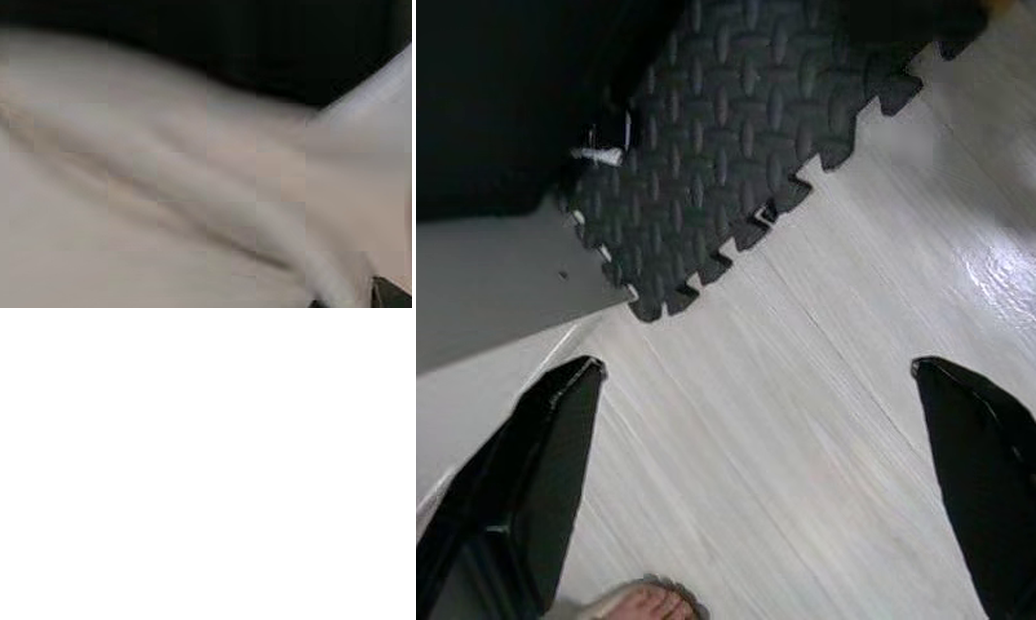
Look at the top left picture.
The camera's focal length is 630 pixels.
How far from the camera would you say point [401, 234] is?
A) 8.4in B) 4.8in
B
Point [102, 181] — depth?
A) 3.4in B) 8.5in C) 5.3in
C
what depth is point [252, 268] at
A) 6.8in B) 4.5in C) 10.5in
B
